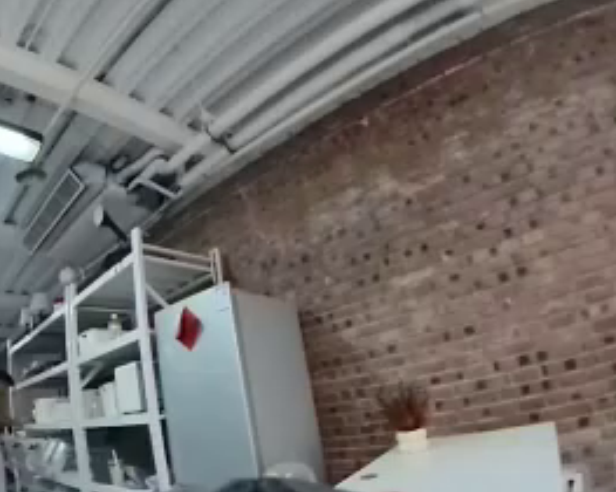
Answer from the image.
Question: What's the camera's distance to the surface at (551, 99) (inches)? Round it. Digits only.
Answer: 60

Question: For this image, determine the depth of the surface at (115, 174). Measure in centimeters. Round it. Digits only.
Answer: 247

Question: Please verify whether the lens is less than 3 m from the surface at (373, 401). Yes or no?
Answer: yes

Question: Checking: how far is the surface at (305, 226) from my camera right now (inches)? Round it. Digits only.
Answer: 82

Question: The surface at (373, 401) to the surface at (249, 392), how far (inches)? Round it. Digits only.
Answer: 26

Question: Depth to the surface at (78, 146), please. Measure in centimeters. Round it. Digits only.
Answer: 227

